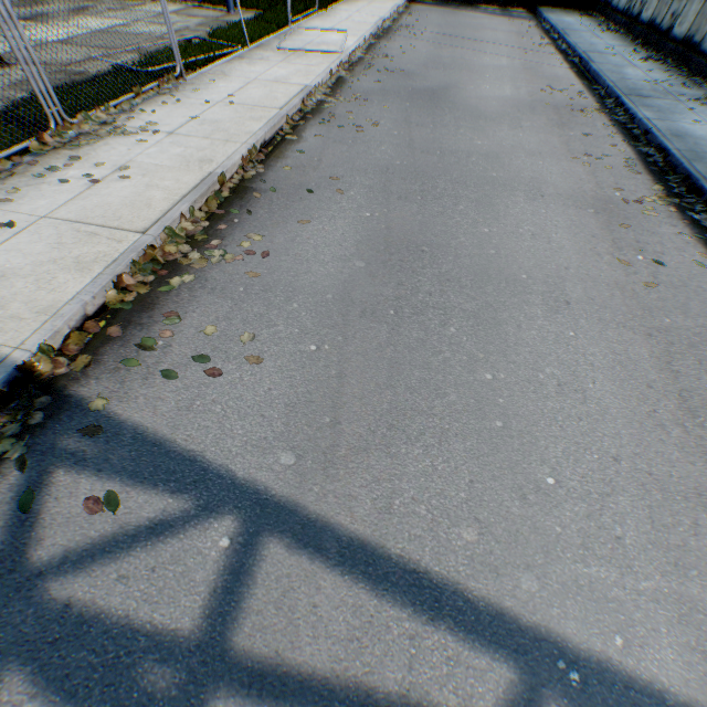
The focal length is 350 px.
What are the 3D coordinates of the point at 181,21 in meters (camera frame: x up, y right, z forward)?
(12.17, -6.30, 12.96)

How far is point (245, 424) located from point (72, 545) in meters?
1.30

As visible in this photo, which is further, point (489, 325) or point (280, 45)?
point (280, 45)

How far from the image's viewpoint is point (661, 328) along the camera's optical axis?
3.89 m

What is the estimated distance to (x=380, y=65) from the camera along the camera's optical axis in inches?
430

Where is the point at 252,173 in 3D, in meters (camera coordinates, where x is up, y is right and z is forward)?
(2.95, -1.66, 5.81)

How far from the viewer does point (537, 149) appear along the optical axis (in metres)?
7.08

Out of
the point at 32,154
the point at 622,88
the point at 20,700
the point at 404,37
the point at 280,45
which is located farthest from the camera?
the point at 404,37

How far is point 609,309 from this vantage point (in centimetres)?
405

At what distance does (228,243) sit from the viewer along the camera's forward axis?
4.53 m

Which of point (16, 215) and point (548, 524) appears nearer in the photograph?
point (548, 524)

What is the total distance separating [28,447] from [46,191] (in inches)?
154

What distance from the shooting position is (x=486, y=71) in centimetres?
1109

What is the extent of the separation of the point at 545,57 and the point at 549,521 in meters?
16.7

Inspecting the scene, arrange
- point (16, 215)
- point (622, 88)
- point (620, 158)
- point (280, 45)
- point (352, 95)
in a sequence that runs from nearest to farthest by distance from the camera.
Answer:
point (16, 215) < point (620, 158) < point (352, 95) < point (622, 88) < point (280, 45)

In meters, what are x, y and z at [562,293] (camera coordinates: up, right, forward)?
(0.72, 2.49, 4.20)

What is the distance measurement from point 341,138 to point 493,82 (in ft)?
21.4

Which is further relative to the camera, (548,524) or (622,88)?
(622,88)

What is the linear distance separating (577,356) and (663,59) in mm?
16091

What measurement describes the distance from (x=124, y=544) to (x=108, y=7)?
826 inches

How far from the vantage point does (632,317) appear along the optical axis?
3.98 metres

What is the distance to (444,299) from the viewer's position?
402cm

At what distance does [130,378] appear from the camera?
3148 mm
